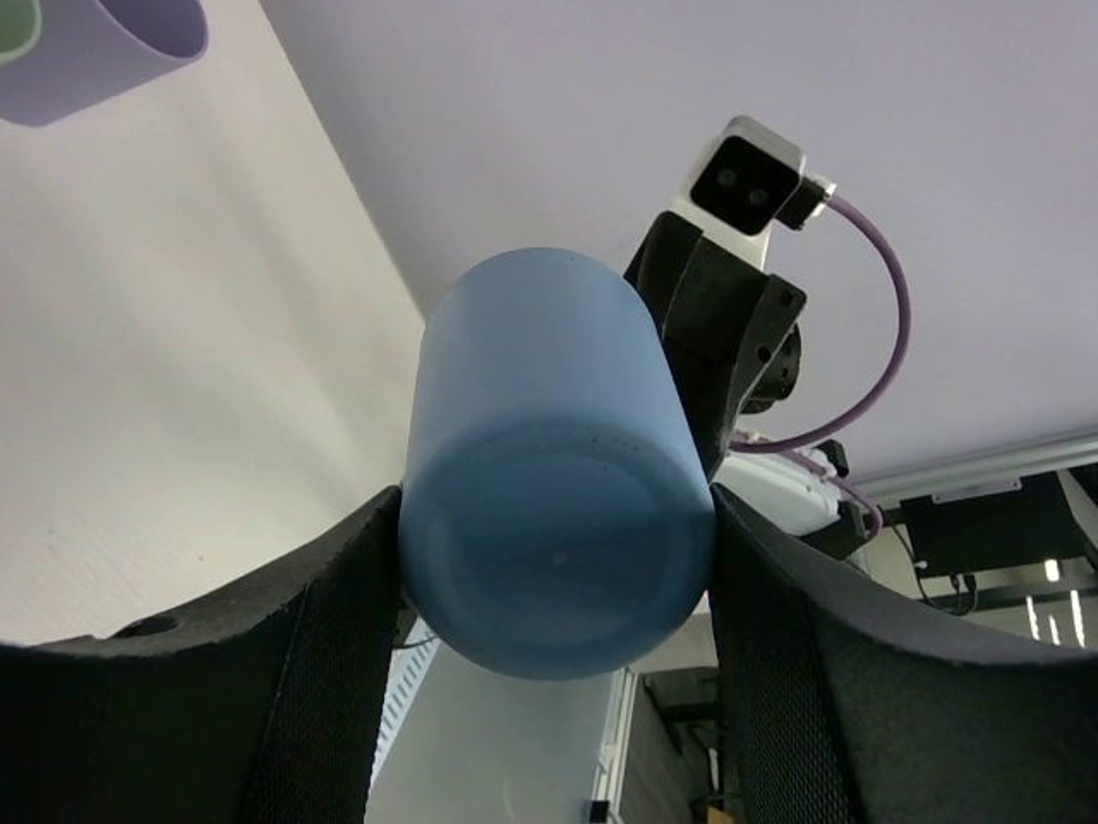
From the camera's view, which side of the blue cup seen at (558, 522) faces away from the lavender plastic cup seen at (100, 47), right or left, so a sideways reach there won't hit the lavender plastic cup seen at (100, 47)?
Right
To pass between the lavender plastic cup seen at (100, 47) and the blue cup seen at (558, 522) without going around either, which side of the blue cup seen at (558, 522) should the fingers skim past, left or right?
Left
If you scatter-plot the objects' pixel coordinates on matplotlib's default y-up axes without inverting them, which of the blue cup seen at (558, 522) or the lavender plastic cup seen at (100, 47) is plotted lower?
The lavender plastic cup
